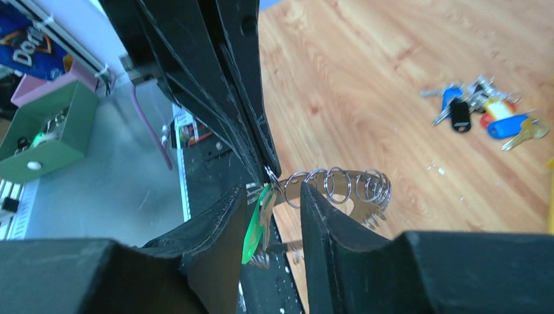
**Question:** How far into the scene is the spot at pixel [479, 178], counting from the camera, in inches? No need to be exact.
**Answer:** It's roughly 12 inches from the lens.

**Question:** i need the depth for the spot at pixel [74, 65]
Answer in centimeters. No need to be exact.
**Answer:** Maybe 66 centimeters.

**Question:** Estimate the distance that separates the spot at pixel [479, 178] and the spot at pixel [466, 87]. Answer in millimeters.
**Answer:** Straight line: 136 millimeters.

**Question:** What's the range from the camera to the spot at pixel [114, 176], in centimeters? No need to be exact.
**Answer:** I'd say 52 centimeters.

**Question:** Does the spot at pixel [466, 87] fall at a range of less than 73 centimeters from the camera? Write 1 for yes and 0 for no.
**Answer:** 1

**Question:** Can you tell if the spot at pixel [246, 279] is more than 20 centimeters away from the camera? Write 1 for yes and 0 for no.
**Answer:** 1

